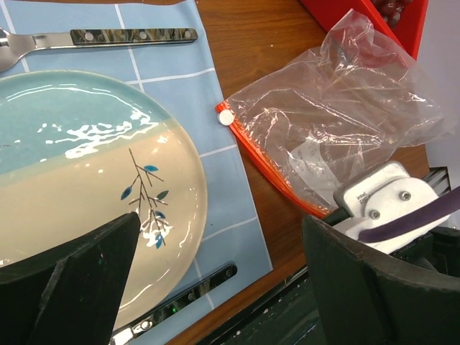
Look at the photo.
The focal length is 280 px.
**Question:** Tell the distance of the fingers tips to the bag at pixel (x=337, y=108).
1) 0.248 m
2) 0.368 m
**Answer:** 1

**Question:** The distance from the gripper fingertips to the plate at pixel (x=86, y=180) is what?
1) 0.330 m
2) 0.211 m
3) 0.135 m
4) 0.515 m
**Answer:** 3

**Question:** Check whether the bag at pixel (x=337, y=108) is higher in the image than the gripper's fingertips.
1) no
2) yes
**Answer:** 2

